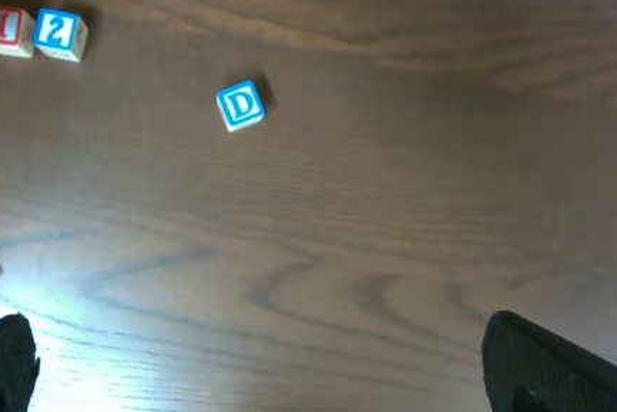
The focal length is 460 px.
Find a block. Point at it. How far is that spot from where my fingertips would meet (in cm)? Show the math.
Where the fingertips would meet: at (251, 350), depth: about 9.5 cm
Block: at (61, 32), depth: about 35.2 cm
Forward = object depth - fingertip depth = 35.2 - 9.5 = 25.7 cm
Right of the fingertips: about -14.5 cm
Down from the fingertips: about -14.8 cm
Distance = sqrt(forward^2 + right^2 + down^2) = sqrt(25.7^2 + (-14.5)^2 + (-14.8)^2) = 33.0 cm
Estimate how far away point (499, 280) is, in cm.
40.7
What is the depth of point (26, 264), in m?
0.374
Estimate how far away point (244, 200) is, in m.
0.391
